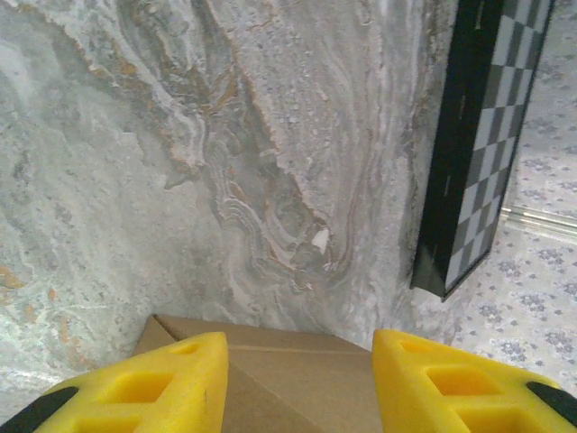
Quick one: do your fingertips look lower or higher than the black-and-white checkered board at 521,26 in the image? lower
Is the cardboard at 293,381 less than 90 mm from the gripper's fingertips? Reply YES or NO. YES
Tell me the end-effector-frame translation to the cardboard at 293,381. left 0.002 m / down 0.057 m / forward 0.038 m
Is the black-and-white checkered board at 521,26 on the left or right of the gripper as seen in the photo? right
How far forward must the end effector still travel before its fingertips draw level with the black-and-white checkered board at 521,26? 0.331 m
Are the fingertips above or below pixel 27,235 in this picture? below
